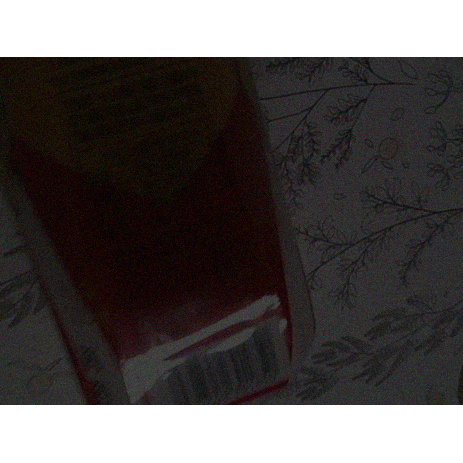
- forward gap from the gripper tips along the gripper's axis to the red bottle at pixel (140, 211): 1.7 centimeters
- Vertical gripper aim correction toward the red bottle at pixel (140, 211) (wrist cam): up
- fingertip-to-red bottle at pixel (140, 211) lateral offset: left 1.8 centimeters
